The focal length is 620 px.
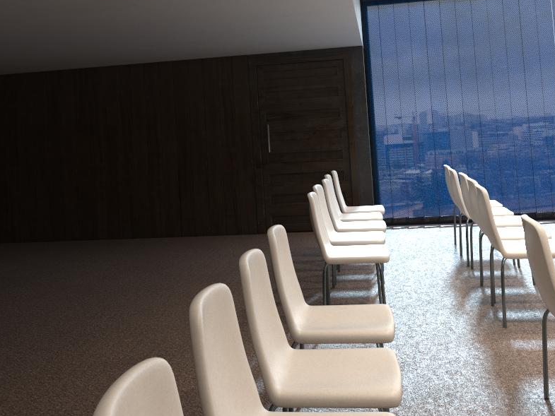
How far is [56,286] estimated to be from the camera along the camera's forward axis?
623cm

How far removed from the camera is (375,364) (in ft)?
7.98

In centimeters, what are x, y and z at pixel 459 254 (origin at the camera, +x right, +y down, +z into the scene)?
(185, 46, 650)

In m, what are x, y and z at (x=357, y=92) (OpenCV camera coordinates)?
(1.07, -1.54, 8.17)

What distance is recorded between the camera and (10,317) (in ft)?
17.1

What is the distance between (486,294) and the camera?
197 inches

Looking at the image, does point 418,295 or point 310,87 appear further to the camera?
point 310,87

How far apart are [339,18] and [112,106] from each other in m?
4.07

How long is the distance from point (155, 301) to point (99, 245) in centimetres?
341

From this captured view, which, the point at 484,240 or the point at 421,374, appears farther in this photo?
the point at 484,240

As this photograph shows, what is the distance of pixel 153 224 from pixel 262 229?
1545 millimetres

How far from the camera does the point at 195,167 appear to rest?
8.63m

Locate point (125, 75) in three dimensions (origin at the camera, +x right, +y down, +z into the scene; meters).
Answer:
(-2.17, -1.87, 8.64)

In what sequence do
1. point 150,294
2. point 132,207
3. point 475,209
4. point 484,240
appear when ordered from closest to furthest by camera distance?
1. point 475,209
2. point 150,294
3. point 484,240
4. point 132,207

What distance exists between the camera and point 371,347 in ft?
13.1

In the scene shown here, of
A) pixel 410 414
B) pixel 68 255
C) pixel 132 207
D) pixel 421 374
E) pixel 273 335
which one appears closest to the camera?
pixel 273 335

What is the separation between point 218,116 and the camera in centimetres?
849

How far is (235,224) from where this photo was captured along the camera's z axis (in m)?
8.64

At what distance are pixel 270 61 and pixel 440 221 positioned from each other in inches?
124

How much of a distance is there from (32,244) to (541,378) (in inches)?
292

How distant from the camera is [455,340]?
4.03 meters

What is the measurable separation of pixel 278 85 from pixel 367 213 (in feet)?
8.89

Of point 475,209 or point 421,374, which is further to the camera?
point 475,209
